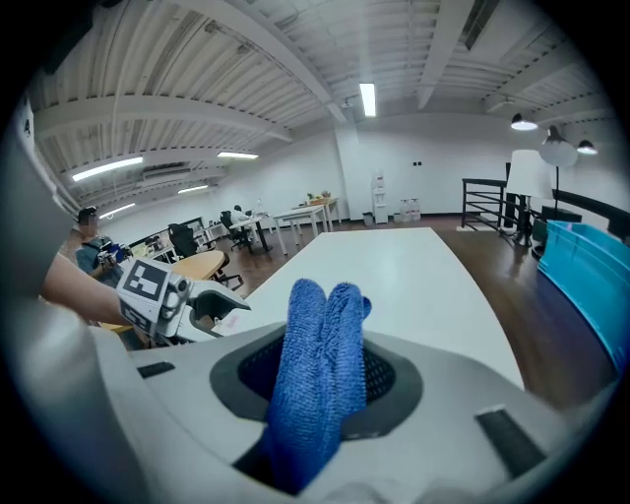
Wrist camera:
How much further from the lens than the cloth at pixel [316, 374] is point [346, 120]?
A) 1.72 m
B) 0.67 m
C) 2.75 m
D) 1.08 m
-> C
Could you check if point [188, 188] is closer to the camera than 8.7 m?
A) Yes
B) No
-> A
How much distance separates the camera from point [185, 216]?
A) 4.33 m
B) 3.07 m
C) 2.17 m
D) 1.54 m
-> A
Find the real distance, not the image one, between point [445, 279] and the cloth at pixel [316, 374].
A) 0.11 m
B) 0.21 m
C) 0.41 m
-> C
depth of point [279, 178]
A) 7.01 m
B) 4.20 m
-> B
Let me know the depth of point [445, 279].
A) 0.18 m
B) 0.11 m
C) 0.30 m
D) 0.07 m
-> C
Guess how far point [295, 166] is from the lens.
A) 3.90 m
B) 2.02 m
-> A
